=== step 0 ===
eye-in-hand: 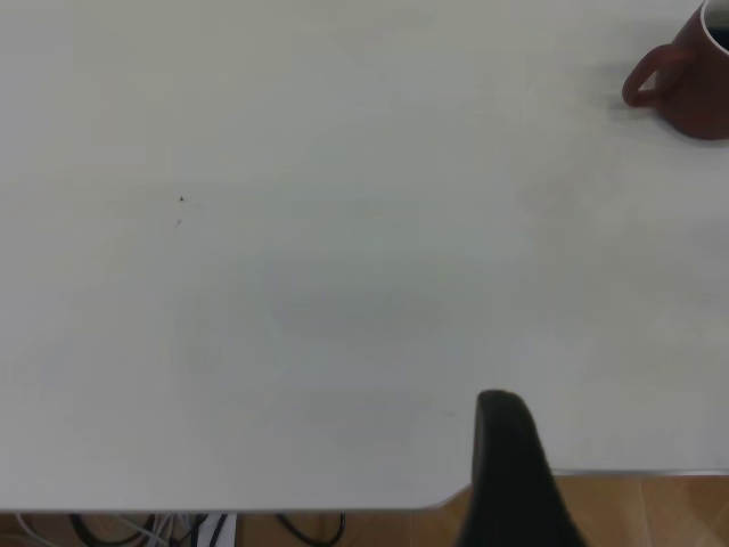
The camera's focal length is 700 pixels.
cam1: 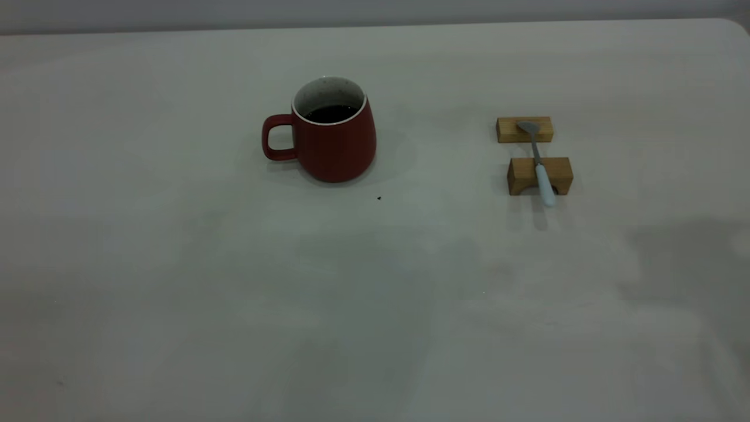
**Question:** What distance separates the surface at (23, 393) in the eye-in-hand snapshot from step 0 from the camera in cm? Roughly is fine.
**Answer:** Approximately 48 centimeters.

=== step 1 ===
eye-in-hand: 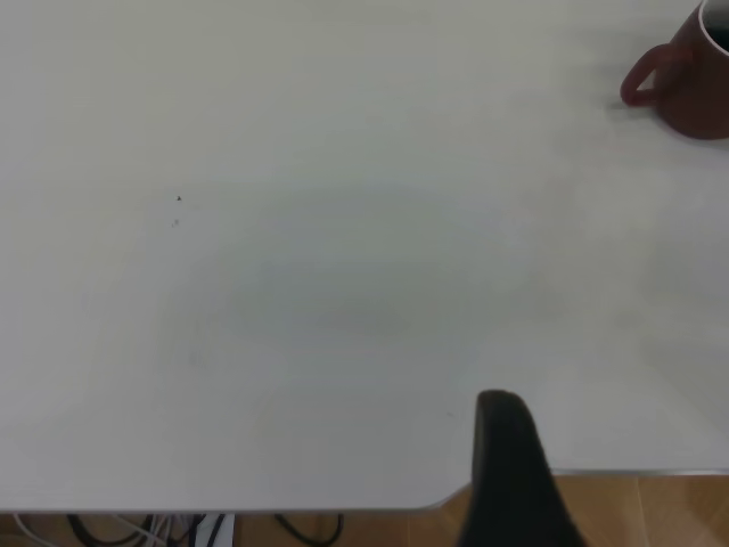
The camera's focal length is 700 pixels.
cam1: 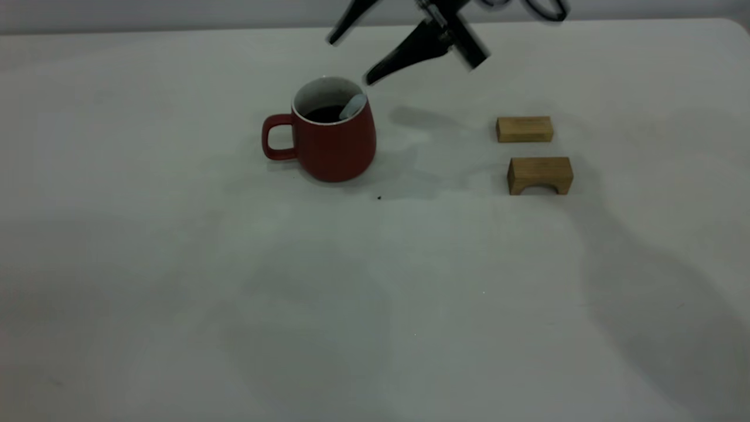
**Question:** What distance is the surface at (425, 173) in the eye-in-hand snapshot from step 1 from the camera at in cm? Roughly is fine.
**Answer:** Approximately 56 centimeters.

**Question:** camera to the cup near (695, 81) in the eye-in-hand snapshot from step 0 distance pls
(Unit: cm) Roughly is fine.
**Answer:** Approximately 52 centimeters.

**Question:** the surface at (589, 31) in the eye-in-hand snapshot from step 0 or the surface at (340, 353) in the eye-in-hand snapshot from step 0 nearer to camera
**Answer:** The surface at (340, 353) in the eye-in-hand snapshot from step 0.

